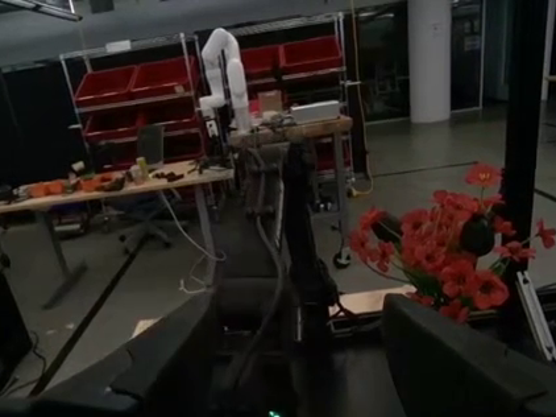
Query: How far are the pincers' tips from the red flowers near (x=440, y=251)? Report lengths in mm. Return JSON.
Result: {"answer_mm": 358}
